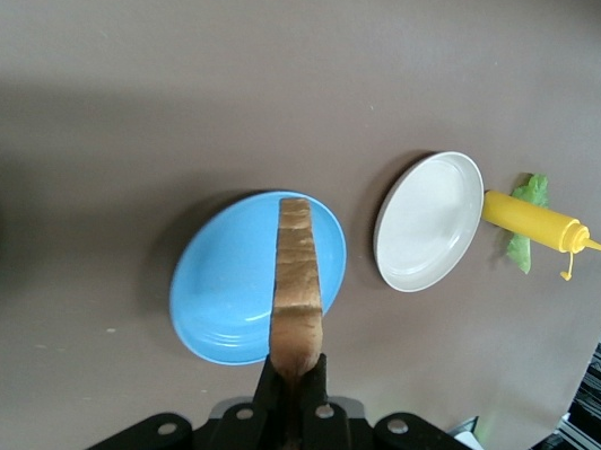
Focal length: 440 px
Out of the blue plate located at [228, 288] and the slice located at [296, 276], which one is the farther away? Between the blue plate located at [228, 288] and the slice located at [296, 276], the object deeper in the scene is the blue plate.
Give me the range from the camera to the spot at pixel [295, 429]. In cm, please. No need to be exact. The range from the camera to the spot at pixel [295, 429] is 14 centimeters.
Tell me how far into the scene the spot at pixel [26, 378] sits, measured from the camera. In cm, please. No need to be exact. Looking through the camera, the spot at pixel [26, 378] is about 39 centimeters away.
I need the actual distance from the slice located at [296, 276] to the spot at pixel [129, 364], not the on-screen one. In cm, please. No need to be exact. The real-world distance between the slice located at [296, 276] and the spot at pixel [129, 364] is approximately 34 centimeters.
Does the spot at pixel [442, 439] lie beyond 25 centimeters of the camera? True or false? False
